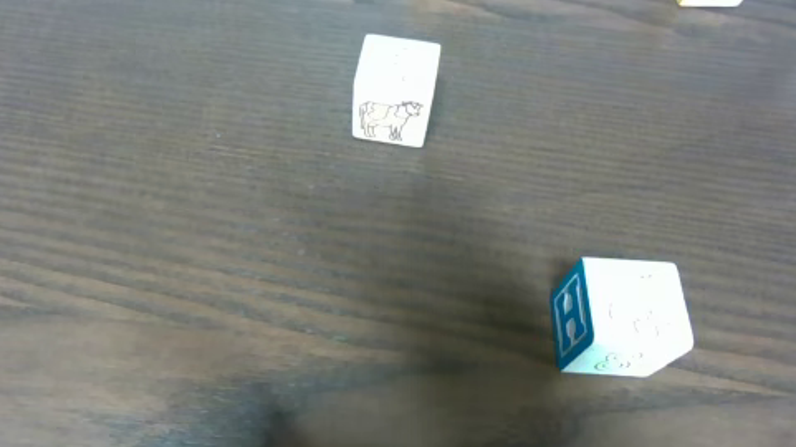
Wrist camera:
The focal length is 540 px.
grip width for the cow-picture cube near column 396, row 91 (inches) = 1.2
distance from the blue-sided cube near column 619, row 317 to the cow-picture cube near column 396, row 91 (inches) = 4.5
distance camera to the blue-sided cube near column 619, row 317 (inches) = 6.4
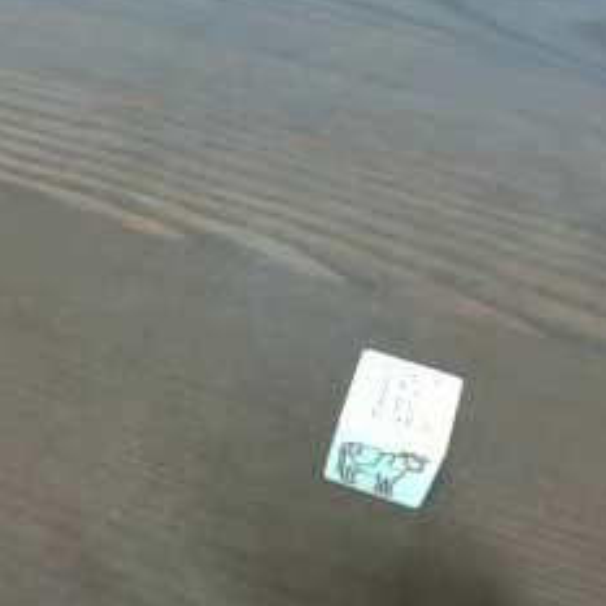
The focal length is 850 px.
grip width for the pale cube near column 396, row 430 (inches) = 1.2
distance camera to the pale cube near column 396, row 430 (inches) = 9.1
